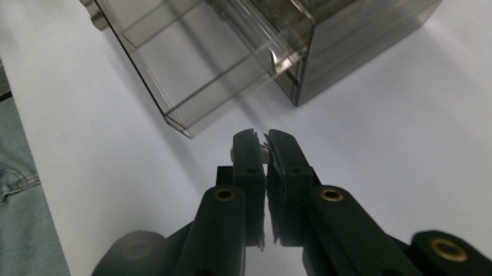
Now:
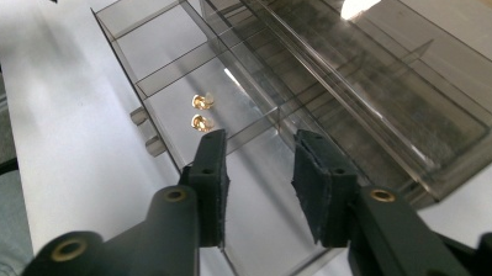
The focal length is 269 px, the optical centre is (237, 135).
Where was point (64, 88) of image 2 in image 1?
[38, 4]
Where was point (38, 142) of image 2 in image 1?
[21, 54]
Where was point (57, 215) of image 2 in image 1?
[43, 111]
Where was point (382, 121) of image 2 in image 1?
out of view
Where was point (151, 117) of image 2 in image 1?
out of view
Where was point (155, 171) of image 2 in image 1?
[123, 68]
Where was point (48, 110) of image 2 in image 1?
[26, 25]
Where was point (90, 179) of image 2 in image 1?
[68, 80]
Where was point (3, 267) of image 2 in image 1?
[15, 168]
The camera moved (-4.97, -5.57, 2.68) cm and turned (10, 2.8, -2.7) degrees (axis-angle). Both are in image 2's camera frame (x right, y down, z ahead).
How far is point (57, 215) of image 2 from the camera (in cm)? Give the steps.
In image 1: (43, 111)
Lens distortion: small
Without the rotation = (43, 111) rotated by (-10, -2.8, 2.7) degrees = (23, 148)
Parallax in y = 148 - 215 = -67 px
Pixels from centre = 148 - 135 = 13 px
Depth = (focal length * move down - pixels from centre * move ahead) / parallax = (269 * (-5.57) - 13 * 2.68) / (-67) = (-1498.33 - 34.84) / (-67) = -1533.17 / (-67) = 22.9 cm
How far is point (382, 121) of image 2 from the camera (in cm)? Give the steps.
In image 1: out of view, so can't triangulate
Depth ≈ 12.7 cm
